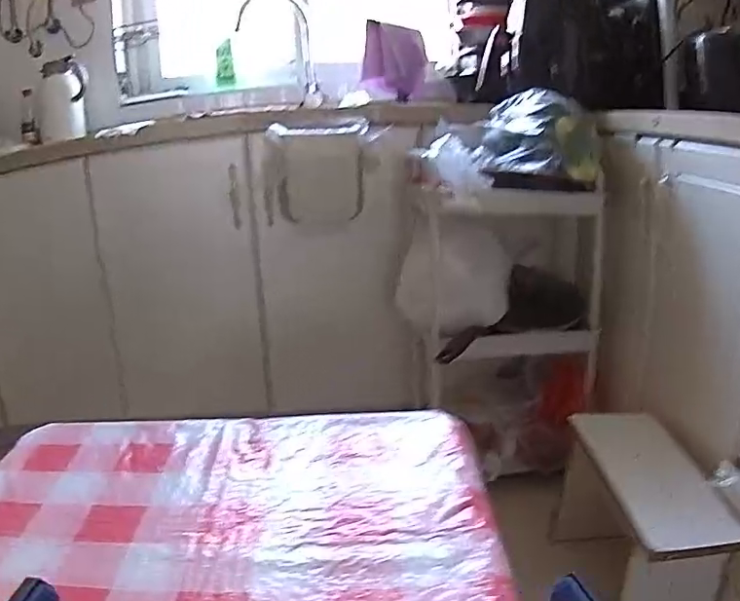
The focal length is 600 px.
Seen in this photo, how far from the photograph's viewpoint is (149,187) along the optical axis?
1263 millimetres

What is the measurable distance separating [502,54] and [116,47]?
1.156m

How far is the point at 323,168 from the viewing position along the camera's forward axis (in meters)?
1.155

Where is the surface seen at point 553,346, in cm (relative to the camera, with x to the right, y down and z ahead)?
(36.7, 8.1, 116.2)

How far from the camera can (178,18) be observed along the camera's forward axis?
5.645 ft

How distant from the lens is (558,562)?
38.70 inches

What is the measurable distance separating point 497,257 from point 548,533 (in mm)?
534

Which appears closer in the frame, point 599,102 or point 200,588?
point 200,588

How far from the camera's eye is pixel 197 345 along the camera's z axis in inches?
53.80

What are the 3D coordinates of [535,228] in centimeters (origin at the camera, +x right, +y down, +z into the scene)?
(36.5, -16.8, 129.6)

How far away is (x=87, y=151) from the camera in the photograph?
1.223 metres

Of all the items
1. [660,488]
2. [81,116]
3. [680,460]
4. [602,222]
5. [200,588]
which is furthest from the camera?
[81,116]

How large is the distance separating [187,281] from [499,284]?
0.689 m

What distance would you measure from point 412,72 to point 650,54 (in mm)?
696

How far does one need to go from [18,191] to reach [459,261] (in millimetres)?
1005

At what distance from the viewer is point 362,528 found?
0.457 meters

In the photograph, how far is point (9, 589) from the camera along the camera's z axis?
0.364 metres

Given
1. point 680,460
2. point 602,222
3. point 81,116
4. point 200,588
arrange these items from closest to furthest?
point 200,588 < point 680,460 < point 602,222 < point 81,116

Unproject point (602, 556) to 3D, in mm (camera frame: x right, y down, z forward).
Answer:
(447, 454, 988)

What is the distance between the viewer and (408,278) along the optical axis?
118.3 centimetres

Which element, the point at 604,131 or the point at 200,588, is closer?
the point at 200,588

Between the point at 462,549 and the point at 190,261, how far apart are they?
3.438 ft

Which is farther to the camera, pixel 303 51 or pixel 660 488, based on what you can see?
pixel 303 51
